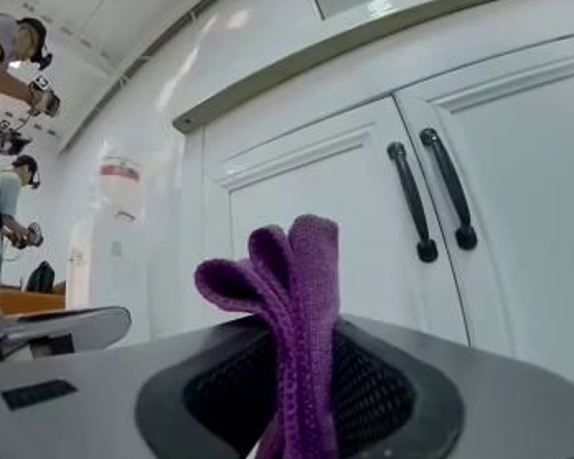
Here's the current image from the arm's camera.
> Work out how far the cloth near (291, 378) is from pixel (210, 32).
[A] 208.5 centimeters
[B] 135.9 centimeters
[A]
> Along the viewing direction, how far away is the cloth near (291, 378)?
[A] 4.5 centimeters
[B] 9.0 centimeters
[B]
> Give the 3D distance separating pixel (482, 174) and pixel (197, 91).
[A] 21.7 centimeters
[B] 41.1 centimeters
[B]
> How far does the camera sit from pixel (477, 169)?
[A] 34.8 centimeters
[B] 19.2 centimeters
[B]
